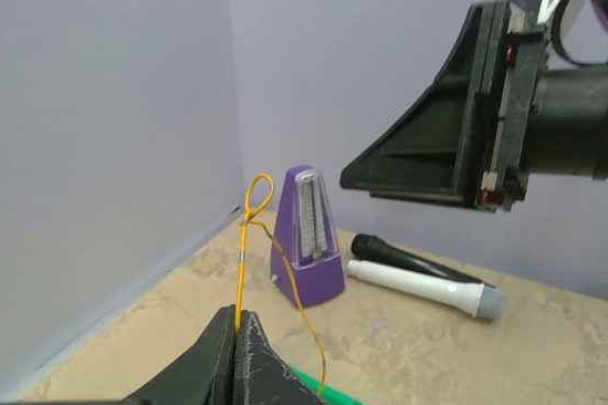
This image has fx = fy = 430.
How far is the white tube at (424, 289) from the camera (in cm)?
62.4
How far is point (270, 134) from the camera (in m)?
0.866
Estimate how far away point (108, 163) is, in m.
0.641
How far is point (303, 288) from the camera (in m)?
0.654
